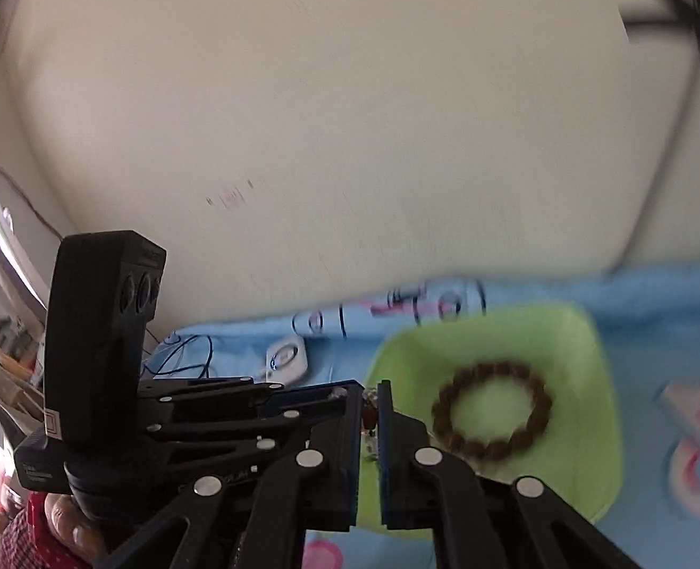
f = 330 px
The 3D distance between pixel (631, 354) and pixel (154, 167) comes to 560 mm.
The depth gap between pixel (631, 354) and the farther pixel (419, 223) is 106 mm.
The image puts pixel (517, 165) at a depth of 217 mm.
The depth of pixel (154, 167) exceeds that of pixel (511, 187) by 136 mm.
